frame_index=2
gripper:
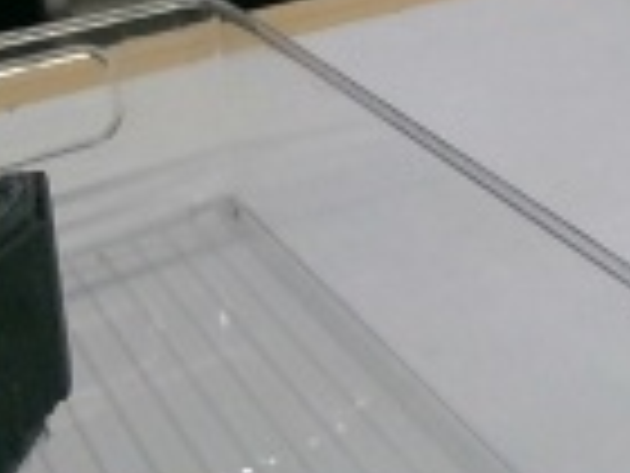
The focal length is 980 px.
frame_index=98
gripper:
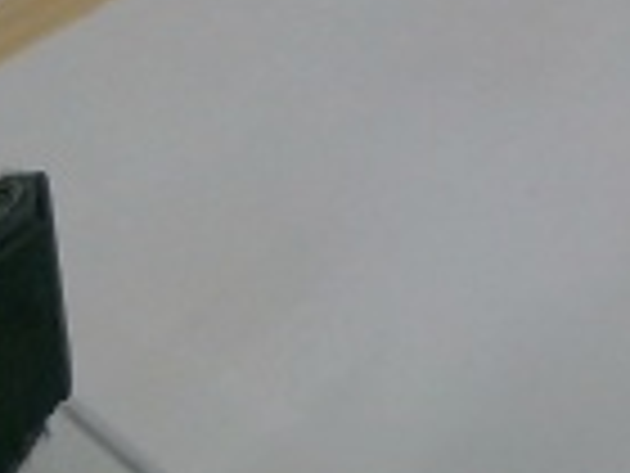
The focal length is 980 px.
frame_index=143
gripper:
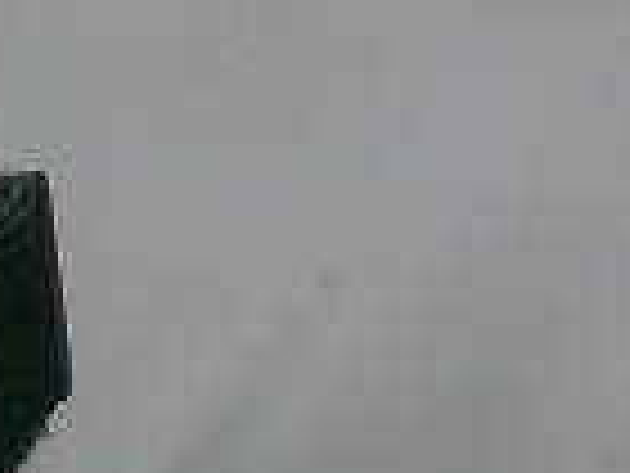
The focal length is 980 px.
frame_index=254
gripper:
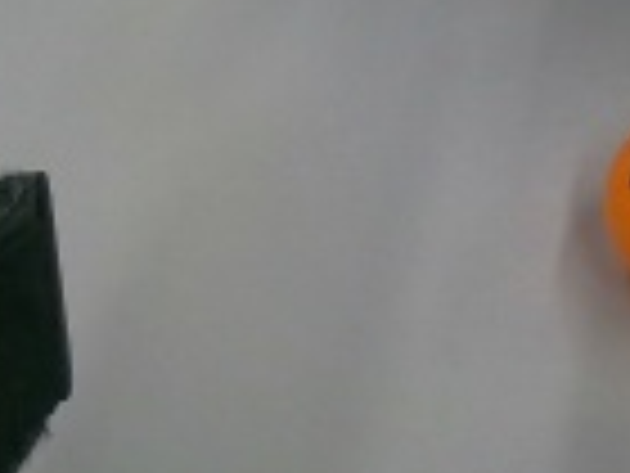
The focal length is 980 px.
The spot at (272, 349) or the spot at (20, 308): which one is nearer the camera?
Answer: The spot at (20, 308).
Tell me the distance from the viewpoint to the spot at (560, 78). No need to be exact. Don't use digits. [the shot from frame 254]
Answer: Ten inches.
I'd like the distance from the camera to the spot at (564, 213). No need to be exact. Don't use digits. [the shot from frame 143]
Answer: Eleven inches.
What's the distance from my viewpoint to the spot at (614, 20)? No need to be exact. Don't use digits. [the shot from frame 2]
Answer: Nineteen inches.
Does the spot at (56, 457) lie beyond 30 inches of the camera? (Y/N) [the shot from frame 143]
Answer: N.
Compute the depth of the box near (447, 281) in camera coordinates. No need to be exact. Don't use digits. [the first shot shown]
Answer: Ten inches.
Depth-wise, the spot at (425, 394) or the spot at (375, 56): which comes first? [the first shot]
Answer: The spot at (425, 394).
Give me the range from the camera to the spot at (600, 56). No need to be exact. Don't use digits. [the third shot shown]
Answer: Thirteen inches.
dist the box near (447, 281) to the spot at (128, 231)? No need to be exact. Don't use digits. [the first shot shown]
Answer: Six inches.
